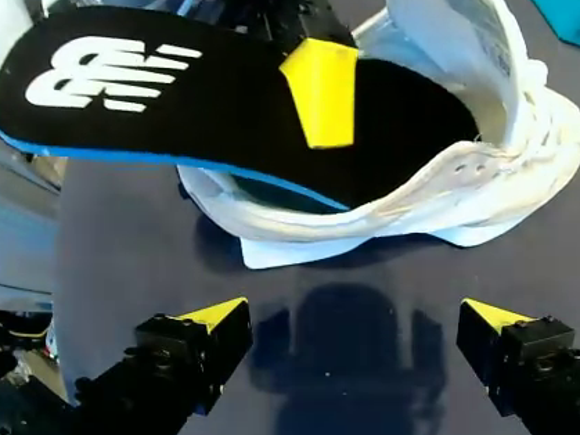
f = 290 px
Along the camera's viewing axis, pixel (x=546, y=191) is 0.128 metres out.
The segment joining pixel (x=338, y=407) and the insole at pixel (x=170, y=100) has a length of 0.203 metres.
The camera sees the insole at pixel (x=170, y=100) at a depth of 0.074 metres.
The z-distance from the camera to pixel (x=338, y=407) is 0.172 metres.
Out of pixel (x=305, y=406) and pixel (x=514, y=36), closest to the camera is pixel (x=514, y=36).
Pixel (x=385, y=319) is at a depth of 0.181 metres.
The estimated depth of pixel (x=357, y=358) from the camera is 0.178 metres.
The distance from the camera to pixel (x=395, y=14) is 0.092 metres.
